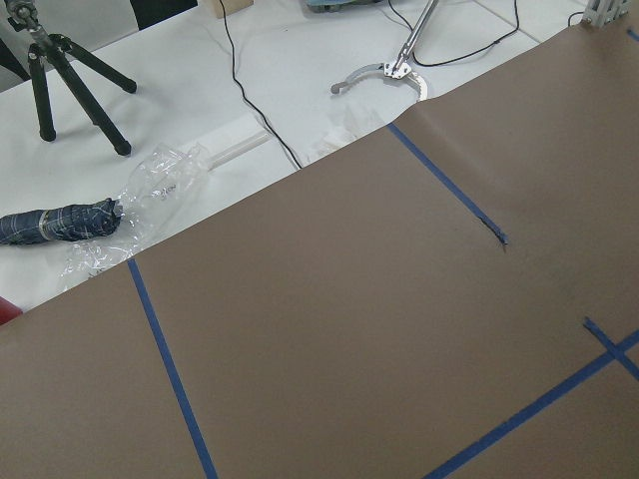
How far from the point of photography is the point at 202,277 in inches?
22.50

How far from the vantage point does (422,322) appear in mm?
505

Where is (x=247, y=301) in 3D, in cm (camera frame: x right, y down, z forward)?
(-8.6, 7.0, 54.6)

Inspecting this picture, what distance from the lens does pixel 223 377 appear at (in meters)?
0.501

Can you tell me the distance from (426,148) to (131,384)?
47.2 centimetres

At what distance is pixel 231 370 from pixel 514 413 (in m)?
0.290

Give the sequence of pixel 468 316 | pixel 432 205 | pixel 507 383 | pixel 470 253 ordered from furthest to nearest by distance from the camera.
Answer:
pixel 432 205
pixel 470 253
pixel 468 316
pixel 507 383

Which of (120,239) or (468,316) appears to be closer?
(468,316)

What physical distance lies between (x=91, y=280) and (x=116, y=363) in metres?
0.125

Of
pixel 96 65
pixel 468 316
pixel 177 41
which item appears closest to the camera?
pixel 468 316

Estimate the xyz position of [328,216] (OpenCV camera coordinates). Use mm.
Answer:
(11, -34, 597)

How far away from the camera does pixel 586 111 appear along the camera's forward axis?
0.633 m

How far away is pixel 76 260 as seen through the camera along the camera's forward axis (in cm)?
72.6

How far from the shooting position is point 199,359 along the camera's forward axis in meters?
0.516

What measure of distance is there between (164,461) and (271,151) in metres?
0.525

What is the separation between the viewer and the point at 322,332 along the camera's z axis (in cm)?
51.4

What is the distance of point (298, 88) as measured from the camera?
0.902 metres

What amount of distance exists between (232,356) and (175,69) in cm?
71.8

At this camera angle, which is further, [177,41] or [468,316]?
[177,41]

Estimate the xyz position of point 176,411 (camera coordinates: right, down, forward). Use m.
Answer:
(-0.151, 0.178, 0.488)

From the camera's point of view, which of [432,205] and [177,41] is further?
[177,41]

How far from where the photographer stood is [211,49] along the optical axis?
39.71 inches

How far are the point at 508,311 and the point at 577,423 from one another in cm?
12.2
